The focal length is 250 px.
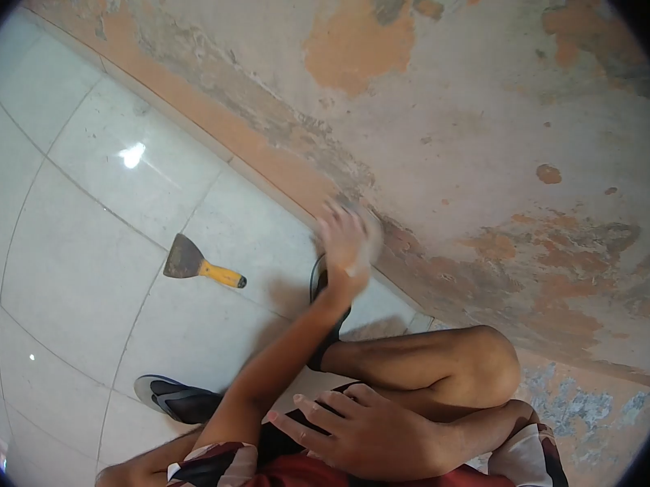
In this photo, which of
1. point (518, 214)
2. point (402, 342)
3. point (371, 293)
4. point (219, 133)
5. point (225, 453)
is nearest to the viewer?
point (518, 214)

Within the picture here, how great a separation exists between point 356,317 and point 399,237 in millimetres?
408

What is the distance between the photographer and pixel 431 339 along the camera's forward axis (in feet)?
1.232

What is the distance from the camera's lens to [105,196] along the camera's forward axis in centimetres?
35.3

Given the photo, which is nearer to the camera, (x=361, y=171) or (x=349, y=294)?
(x=361, y=171)

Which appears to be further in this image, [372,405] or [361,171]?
[361,171]

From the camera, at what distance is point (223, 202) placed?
19.43 inches

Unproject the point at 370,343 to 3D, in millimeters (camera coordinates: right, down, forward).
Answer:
(96, 207, 484)

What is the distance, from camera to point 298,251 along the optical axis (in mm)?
600

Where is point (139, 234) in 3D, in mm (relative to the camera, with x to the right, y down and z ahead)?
(-375, -21, 404)

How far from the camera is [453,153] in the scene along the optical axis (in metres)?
0.165

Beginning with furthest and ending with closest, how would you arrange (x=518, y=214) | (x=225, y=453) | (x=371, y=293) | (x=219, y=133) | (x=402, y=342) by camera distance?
(x=371, y=293) > (x=402, y=342) > (x=219, y=133) > (x=225, y=453) > (x=518, y=214)

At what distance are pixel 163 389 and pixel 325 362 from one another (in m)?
0.398

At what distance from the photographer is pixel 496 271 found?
0.274 metres

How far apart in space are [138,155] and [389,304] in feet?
2.636

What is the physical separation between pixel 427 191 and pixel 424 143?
0.218 ft

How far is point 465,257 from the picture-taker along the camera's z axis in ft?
0.982

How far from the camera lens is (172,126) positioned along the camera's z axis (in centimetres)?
40.4

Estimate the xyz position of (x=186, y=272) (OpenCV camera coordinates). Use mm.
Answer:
(-286, 59, 461)

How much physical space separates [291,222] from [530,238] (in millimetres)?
484

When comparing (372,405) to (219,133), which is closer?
(372,405)

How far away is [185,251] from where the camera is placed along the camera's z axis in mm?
461

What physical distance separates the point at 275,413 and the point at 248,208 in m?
0.413
